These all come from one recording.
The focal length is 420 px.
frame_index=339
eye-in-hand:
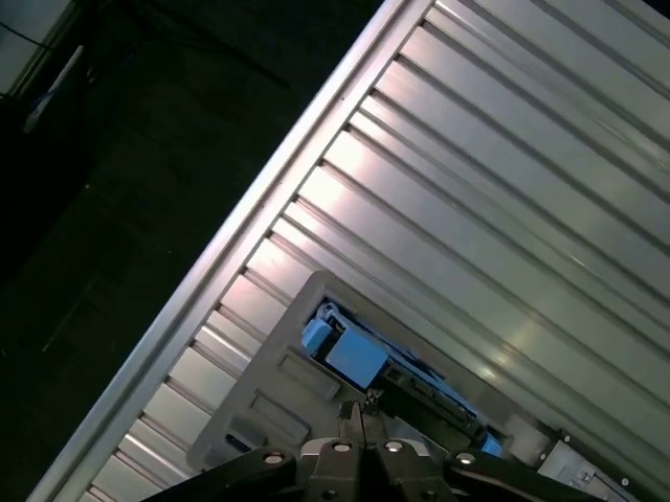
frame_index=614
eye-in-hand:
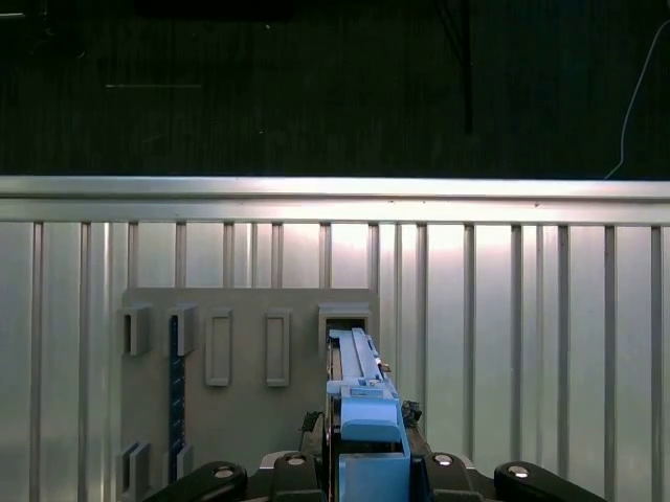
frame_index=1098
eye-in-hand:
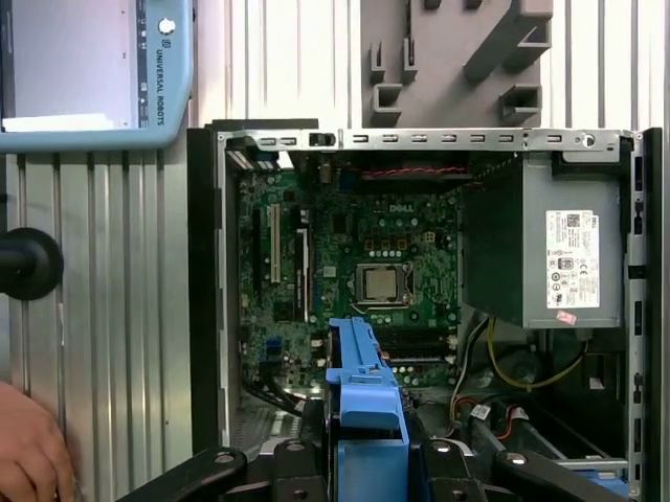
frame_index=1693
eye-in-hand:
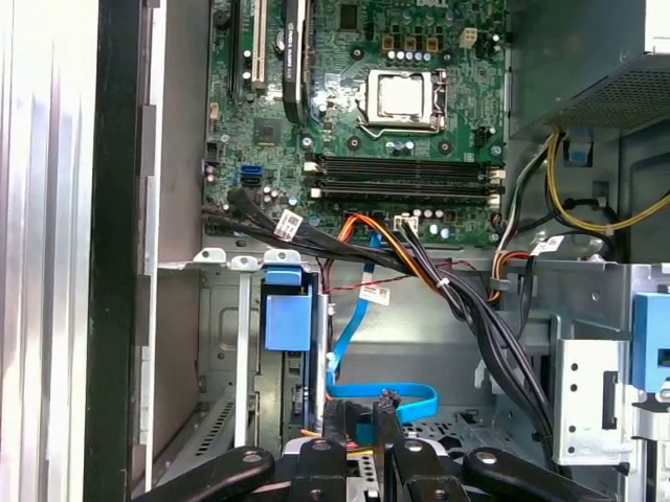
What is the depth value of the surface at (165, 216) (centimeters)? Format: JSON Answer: {"estimate_cm": 26.1}
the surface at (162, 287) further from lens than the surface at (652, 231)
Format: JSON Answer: {"estimate": false}
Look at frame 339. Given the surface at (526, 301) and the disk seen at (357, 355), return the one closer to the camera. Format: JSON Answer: {"estimate": "disk seen at (357, 355)"}
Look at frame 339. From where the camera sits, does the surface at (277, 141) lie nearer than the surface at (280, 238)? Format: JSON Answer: {"estimate": false}
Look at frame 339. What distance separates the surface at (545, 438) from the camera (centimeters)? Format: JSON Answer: {"estimate_cm": 37.3}
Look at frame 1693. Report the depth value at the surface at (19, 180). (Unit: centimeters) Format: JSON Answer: {"estimate_cm": 34.7}
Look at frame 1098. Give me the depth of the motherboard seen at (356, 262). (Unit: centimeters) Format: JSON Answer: {"estimate_cm": 46.2}
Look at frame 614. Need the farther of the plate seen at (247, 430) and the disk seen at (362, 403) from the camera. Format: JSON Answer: {"estimate": "plate"}
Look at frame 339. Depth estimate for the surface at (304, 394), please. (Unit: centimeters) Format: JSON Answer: {"estimate_cm": 35.8}
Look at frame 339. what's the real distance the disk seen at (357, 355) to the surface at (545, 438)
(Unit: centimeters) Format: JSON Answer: {"estimate_cm": 26.7}
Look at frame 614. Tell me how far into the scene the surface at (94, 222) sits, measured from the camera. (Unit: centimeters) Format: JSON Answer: {"estimate_cm": 33.8}
